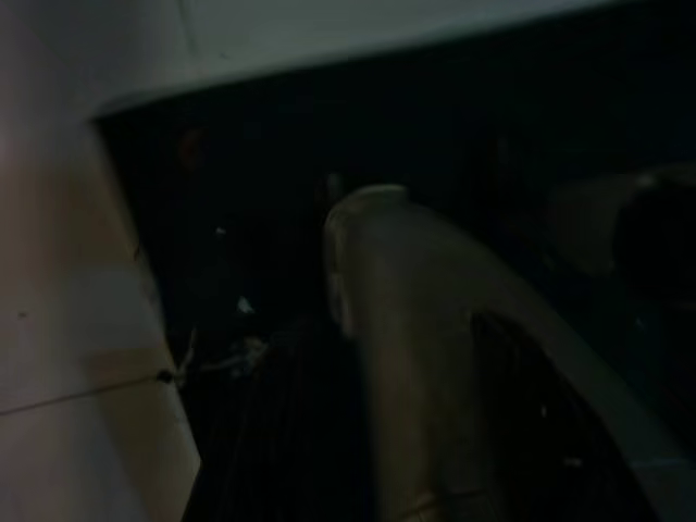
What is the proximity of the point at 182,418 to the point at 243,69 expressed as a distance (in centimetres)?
53.3

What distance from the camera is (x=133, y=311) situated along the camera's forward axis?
0.634m

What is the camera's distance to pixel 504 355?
9.5cm

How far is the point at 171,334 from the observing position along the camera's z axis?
2.144 feet

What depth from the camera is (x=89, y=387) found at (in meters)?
0.665

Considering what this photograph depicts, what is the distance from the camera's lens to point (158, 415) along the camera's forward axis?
2.294ft

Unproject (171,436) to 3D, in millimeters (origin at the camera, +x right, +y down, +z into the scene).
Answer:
(-293, 285, 712)

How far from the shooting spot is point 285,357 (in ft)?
0.298

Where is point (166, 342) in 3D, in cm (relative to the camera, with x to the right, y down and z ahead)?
(-27.6, 12.2, 65.7)

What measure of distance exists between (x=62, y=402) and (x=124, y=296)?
21.2 cm

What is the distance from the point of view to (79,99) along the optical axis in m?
0.550

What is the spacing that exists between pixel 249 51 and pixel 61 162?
0.282 meters

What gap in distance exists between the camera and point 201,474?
6.8cm

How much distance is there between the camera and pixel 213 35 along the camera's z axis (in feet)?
1.805

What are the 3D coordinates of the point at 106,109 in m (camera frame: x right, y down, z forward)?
(-0.313, -0.192, 0.558)

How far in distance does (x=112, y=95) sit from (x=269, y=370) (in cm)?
59.4
